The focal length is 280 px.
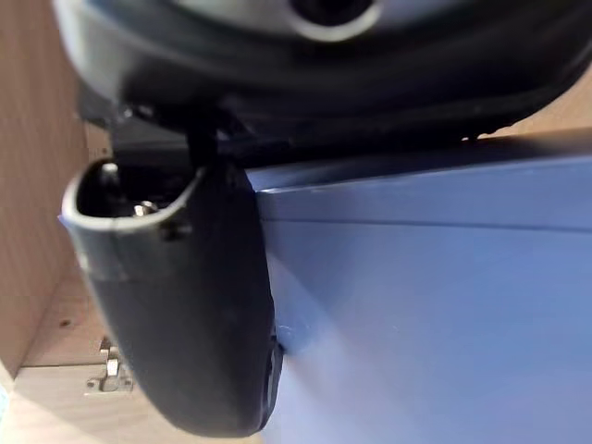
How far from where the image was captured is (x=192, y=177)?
2.02 inches

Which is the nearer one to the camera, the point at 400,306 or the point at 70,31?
the point at 70,31

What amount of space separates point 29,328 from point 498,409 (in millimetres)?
551

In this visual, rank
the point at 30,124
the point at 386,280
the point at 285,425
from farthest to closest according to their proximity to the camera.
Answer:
1. the point at 30,124
2. the point at 285,425
3. the point at 386,280

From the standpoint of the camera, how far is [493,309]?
0.164 feet

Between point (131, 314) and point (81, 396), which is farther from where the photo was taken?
point (81, 396)

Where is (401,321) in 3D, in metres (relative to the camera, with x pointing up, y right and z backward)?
(-0.022, 0.023, -0.064)

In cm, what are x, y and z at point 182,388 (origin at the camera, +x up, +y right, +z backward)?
(-3.9, -2.9, -6.7)

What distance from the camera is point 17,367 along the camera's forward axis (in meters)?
0.36

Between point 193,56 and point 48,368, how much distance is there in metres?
0.53

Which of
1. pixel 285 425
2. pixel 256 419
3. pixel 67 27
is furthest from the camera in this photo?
pixel 285 425

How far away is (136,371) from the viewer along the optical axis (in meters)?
0.07

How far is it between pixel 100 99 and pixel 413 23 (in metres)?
0.05

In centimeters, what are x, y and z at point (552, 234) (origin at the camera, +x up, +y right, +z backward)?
(-0.1, 3.7, -4.1)

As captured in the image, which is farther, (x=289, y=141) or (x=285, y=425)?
(x=285, y=425)

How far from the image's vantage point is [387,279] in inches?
2.41

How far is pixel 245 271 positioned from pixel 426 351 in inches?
1.75

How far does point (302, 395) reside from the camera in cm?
10.4

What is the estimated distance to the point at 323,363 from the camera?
3.42 inches

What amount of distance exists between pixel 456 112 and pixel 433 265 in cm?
3.0

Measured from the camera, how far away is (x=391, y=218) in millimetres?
55

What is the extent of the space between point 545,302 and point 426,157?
3.1cm

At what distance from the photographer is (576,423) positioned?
0.05m
